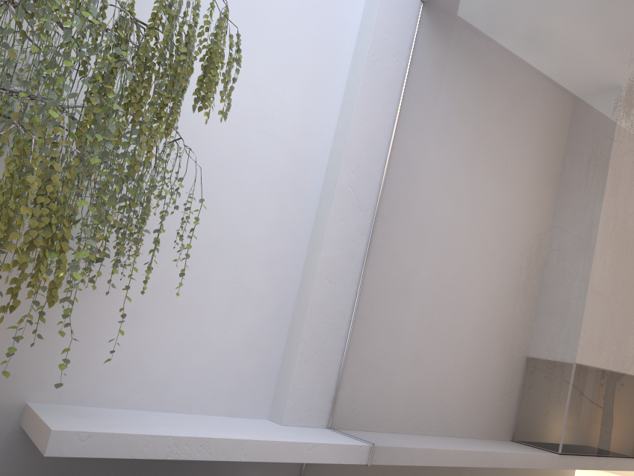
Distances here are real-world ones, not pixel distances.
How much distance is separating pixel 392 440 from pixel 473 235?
3.75ft

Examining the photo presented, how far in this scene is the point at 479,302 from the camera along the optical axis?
293 cm

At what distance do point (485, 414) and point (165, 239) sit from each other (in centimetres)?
194

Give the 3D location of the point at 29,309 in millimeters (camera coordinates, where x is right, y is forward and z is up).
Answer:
(-1260, 3390, -346)

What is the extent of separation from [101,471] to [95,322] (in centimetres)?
74

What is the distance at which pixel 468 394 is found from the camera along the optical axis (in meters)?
2.82

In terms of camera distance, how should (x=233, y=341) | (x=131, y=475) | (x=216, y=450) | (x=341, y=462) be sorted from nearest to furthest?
(x=216, y=450)
(x=341, y=462)
(x=131, y=475)
(x=233, y=341)

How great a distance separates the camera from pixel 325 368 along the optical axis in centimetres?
383

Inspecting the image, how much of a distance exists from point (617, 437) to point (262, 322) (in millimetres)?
2292

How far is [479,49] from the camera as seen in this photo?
3518 millimetres

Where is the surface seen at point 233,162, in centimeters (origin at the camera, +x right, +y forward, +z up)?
(-44, 384, 41)

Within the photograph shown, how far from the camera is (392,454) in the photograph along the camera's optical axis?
10.5 feet

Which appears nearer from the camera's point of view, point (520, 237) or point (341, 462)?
point (520, 237)

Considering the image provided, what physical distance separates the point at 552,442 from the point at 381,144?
7.57 ft

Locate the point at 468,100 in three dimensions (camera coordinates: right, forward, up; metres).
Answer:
(0.80, 3.47, 0.77)

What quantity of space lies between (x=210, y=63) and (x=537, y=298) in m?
1.59

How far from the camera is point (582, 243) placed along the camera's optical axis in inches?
96.6

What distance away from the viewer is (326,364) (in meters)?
3.83

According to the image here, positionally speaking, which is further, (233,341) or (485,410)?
(233,341)

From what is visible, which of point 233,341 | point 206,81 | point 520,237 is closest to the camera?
point 206,81

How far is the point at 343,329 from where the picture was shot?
3.89 meters

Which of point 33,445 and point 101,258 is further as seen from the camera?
point 33,445

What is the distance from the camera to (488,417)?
2.66m
